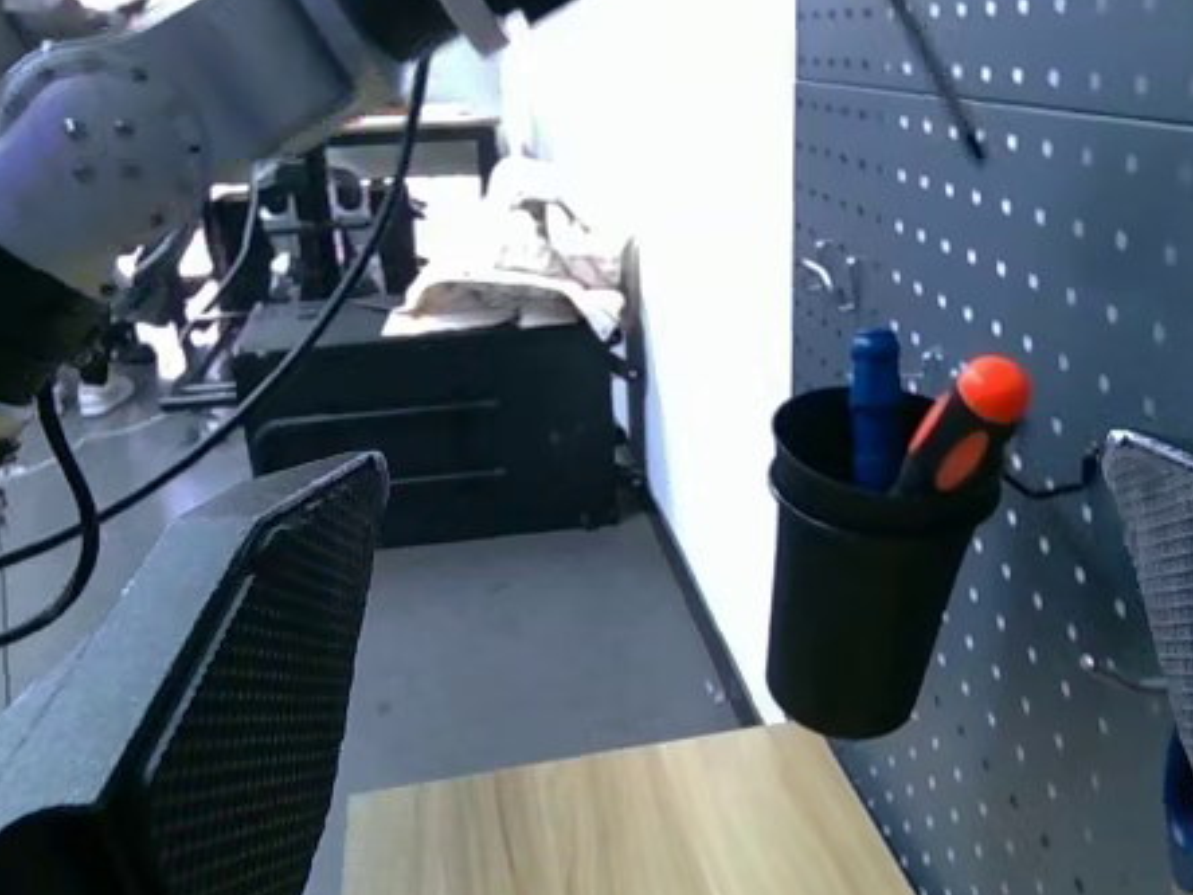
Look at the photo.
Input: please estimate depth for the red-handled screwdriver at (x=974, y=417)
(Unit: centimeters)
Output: 31.0
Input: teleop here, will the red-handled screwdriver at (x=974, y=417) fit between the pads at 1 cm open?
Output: No.
